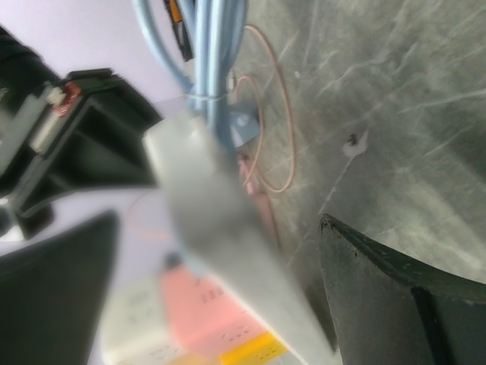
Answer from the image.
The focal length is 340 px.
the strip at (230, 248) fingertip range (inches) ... 0.8
